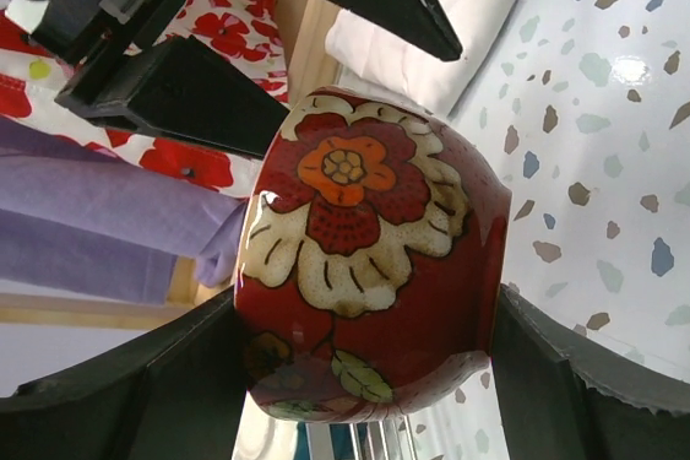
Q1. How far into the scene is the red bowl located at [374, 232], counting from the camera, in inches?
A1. 4.5

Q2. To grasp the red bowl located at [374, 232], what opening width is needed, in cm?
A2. 6.7

